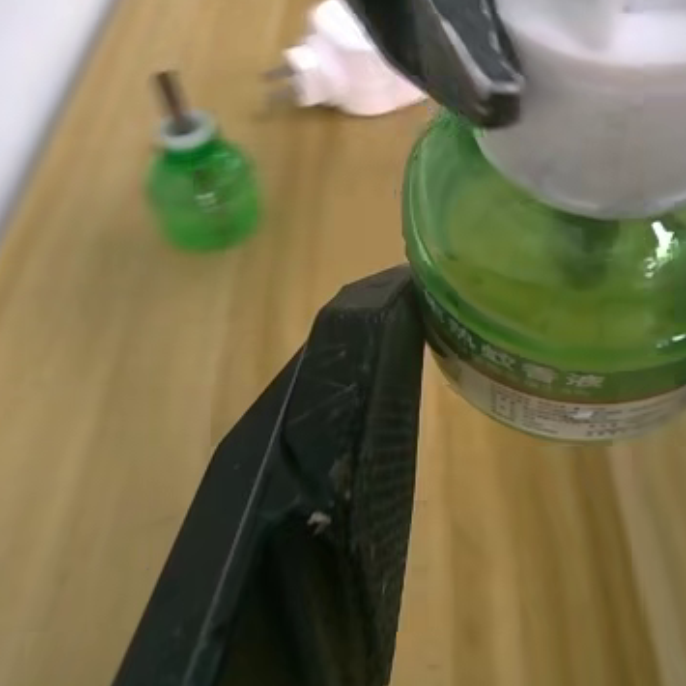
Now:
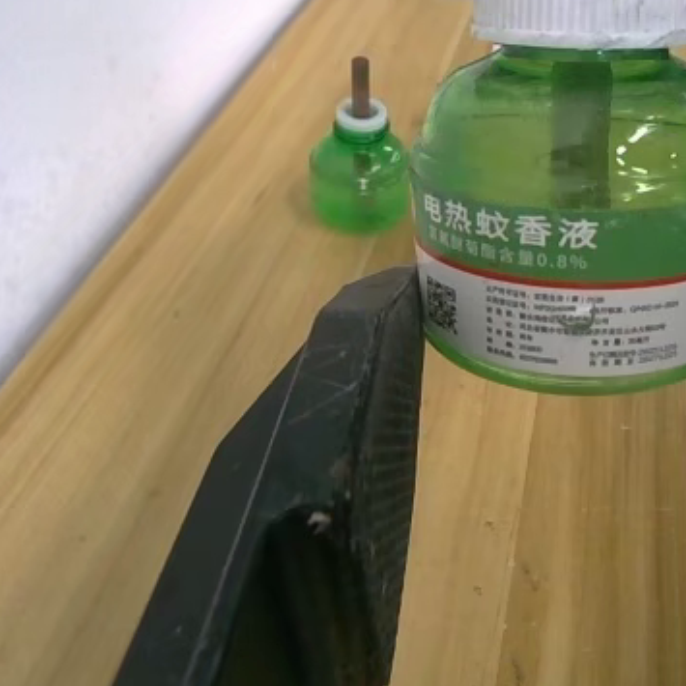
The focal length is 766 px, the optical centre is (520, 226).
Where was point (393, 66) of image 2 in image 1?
[213, 64]
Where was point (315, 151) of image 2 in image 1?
[150, 179]
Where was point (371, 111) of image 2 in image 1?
[197, 122]
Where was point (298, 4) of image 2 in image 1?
[99, 20]
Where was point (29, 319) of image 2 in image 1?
out of view
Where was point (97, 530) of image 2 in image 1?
[14, 634]
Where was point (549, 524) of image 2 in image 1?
[477, 486]
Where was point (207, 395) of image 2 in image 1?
[100, 460]
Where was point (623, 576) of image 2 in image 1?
[557, 515]
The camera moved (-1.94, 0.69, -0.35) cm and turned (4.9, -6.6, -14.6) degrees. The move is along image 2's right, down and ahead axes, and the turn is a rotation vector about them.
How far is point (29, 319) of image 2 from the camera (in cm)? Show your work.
Match in image 1: out of view, so can't triangulate
Estimated depth ≈ 27.9 cm
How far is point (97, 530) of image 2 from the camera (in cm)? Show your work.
Match in image 1: (14, 634)
Lens distortion: too large to triangulate
Estimated depth ≈ 22.3 cm
